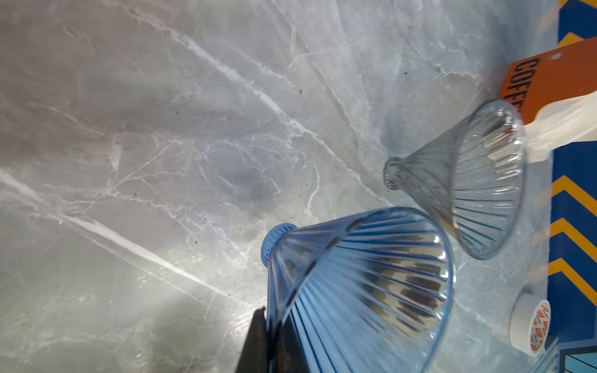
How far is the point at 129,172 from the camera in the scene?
0.139 metres

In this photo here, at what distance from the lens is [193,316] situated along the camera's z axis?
0.555 feet

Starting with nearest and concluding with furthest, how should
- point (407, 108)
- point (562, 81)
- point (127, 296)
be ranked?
point (127, 296) → point (407, 108) → point (562, 81)

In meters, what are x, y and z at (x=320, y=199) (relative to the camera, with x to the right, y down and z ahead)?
(0.017, 0.010, 0.221)

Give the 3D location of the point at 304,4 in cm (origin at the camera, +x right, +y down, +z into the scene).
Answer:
(0.3, -13.2, 19.3)

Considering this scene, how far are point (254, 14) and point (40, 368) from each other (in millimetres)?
240

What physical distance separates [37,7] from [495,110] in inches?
11.45

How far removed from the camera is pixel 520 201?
0.761 feet

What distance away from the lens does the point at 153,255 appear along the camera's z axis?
5.94 inches

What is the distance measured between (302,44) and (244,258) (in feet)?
0.532

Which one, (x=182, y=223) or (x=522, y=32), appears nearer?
(x=182, y=223)

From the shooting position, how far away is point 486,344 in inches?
17.08

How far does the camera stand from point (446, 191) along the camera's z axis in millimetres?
177

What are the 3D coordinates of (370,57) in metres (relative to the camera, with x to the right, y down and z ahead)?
(0.064, -0.111, 0.237)

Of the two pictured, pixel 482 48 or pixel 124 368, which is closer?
pixel 124 368

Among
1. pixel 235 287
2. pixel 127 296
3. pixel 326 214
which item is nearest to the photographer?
pixel 127 296

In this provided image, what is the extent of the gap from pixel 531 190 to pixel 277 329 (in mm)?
561

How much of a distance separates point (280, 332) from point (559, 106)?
39.4 centimetres

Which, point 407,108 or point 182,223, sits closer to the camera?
point 182,223

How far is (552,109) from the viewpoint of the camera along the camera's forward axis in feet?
1.031

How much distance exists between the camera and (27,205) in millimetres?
115

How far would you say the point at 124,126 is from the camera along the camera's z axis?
135 millimetres
